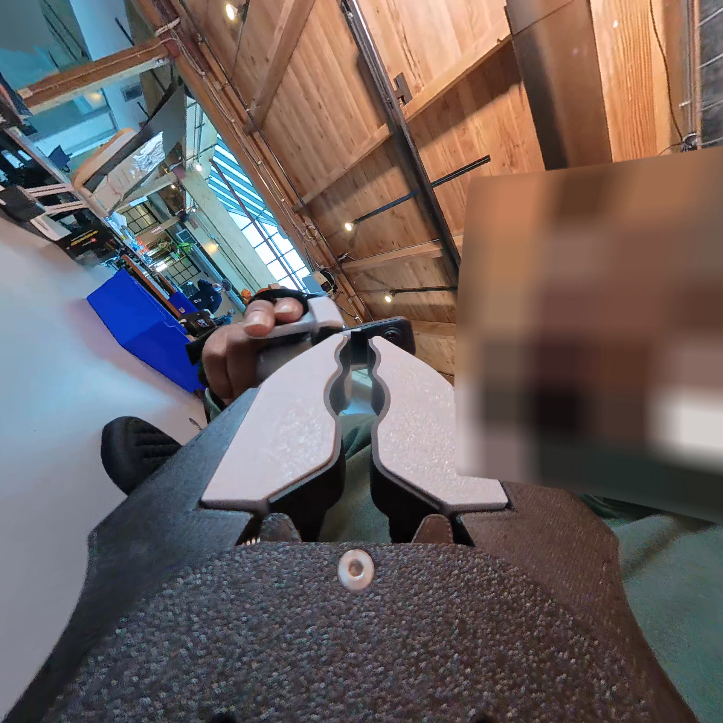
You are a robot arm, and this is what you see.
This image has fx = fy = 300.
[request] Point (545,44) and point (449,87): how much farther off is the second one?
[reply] approx. 0.95 metres
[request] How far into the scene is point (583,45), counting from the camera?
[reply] approx. 1.30 metres
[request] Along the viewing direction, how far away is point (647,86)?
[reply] approx. 1.33 metres
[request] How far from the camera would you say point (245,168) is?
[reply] approx. 4.69 metres
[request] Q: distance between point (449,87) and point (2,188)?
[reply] approx. 2.66 metres
